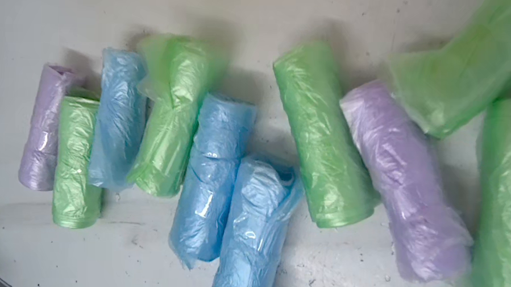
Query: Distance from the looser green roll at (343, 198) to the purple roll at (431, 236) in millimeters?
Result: 48 mm
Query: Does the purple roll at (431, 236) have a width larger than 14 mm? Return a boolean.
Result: true
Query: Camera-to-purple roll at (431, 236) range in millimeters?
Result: 198 mm
